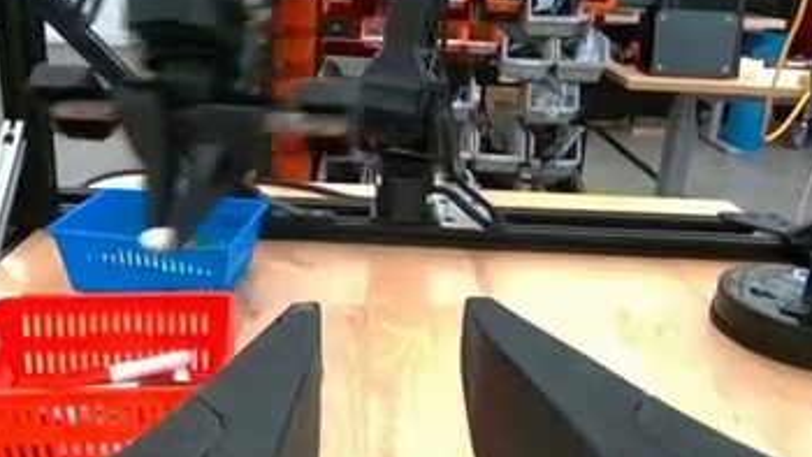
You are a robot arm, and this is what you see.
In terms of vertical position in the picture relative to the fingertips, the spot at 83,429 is further down.
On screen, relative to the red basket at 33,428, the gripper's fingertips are higher.
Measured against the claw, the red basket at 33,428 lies left.
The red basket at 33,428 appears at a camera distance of 15.0 inches.
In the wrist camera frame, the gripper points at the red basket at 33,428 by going down.
